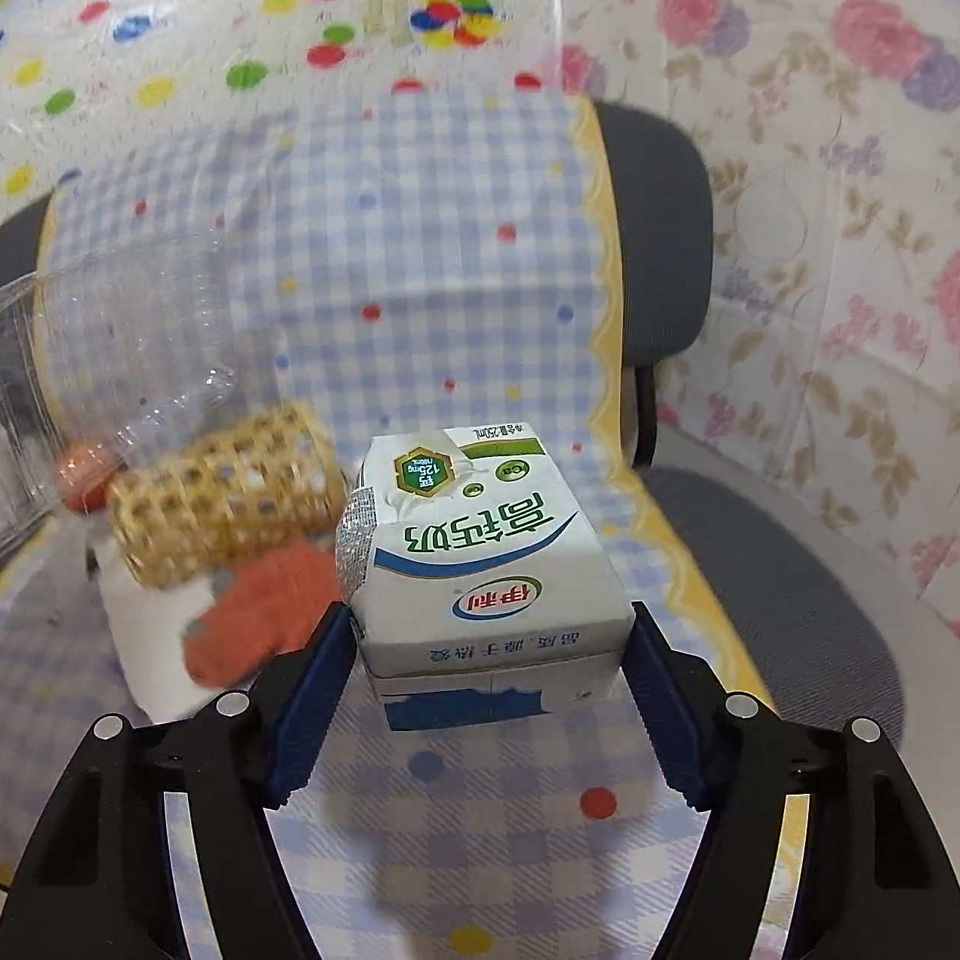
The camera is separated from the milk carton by 10.9cm.
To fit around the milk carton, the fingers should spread 6.9cm.
